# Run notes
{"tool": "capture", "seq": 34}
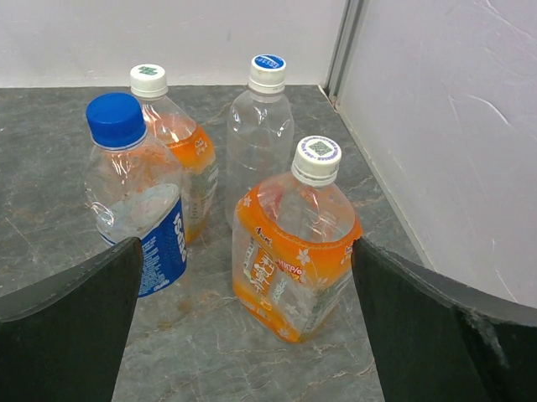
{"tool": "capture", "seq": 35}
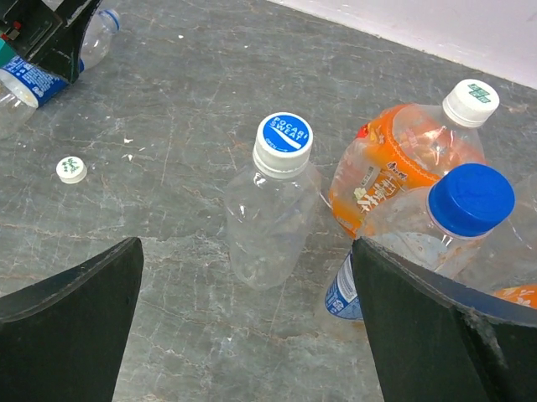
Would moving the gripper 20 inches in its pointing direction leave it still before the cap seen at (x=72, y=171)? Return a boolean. False
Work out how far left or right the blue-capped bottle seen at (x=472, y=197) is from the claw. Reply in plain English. The left-right offset of the blue-capped bottle seen at (x=472, y=197) with respect to the end effector is 3.8 inches right.
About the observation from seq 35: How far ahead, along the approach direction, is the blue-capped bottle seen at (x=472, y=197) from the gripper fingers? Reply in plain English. The gripper's remaining advance to be level with the blue-capped bottle seen at (x=472, y=197) is 0.7 inches.
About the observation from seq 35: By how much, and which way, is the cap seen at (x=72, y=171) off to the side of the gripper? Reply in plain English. To line the gripper up with the cap seen at (x=72, y=171), it needs to move 7.7 inches left.
